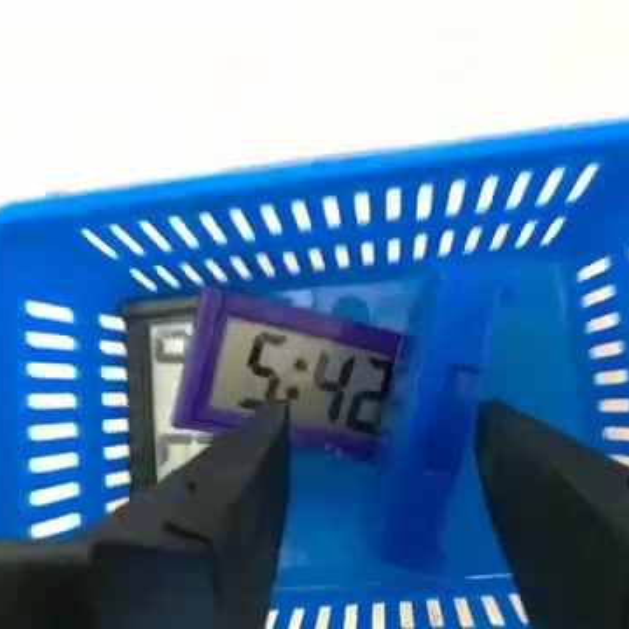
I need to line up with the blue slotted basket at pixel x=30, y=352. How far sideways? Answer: 75 millimetres left
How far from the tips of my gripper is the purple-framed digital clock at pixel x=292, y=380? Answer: 35 millimetres
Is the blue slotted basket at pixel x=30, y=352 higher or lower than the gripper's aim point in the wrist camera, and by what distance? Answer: 7 millimetres up
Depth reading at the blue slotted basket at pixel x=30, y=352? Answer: 123 millimetres
